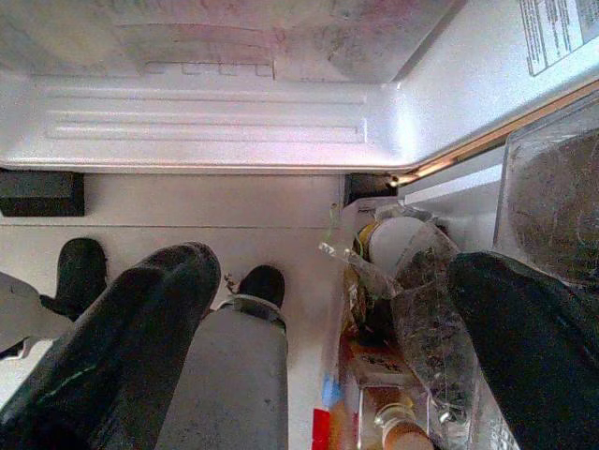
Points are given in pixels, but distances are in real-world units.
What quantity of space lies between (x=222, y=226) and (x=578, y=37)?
20.04 inches

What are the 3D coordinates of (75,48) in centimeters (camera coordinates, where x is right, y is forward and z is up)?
(-25.9, 43.9, 20.2)

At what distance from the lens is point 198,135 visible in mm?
518

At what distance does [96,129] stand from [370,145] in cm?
37.6

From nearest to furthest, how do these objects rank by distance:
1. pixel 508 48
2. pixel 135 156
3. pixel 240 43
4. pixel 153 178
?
pixel 508 48, pixel 240 43, pixel 135 156, pixel 153 178

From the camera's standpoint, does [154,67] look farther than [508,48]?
Yes

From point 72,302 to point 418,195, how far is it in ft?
1.70

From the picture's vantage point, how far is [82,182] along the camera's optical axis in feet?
1.97

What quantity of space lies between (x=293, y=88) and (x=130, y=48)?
0.686 feet

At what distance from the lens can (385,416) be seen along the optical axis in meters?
0.30

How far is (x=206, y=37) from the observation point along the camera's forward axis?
0.42m

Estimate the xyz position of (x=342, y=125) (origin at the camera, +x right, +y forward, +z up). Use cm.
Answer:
(6.2, 53.1, 13.5)

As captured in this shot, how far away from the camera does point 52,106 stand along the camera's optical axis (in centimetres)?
50.7

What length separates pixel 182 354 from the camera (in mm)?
84

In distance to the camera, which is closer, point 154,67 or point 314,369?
point 154,67

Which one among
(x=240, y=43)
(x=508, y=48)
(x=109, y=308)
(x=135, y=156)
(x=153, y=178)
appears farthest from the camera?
(x=153, y=178)

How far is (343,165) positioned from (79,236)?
446 mm

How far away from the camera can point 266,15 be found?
0.37m

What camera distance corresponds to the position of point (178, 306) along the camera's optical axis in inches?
3.12

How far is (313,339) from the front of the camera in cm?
63.3

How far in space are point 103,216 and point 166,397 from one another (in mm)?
620

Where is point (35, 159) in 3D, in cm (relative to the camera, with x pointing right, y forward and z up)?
(-35.7, 51.2, 8.4)

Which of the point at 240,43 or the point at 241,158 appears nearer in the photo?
the point at 240,43
